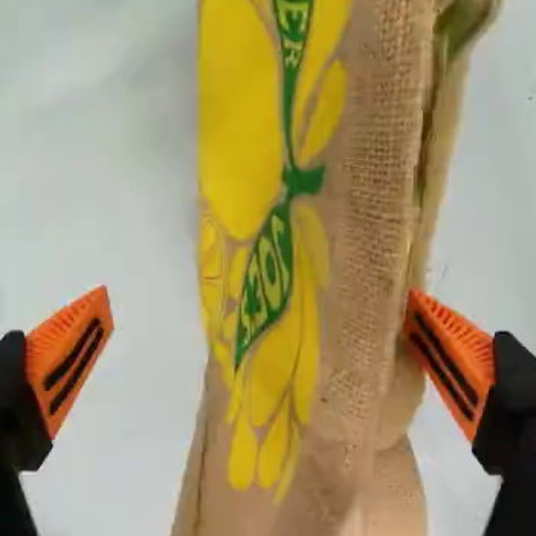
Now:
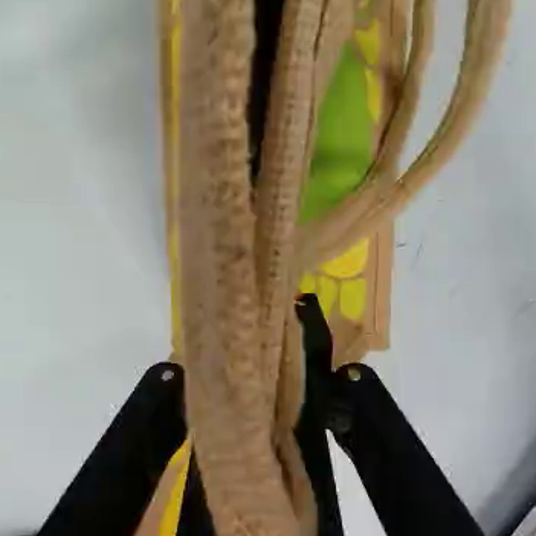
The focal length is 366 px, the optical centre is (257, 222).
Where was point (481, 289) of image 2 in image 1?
[505, 315]
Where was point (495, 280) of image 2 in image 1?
[519, 307]
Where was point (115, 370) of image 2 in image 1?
[146, 383]
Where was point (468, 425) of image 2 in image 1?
hidden
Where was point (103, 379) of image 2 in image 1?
[133, 392]
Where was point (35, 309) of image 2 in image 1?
hidden
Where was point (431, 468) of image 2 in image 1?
on the gripper
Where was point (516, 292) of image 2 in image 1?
out of view
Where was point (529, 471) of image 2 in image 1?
out of view
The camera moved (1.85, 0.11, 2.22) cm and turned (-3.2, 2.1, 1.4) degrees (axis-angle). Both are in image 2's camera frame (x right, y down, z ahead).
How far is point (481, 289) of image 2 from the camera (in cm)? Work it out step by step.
Same point in image 1: (505, 315)
Lens distortion: small
Without the rotation = (505, 315) rotated by (3.2, -2.1, -1.4) degrees = (485, 286)
Disparity in x = 485 - 481 = 4 px, too small to triangulate
Depth by eye ≈ 39.3 cm
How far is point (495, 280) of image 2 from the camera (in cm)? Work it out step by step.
Same point in image 1: (519, 307)
Lens distortion: small
Without the rotation = (519, 307) rotated by (3.2, -2.1, -1.4) degrees = (498, 278)
Disparity in x = 498 - 495 = 3 px, too small to triangulate
Depth by eye ≈ 39.1 cm
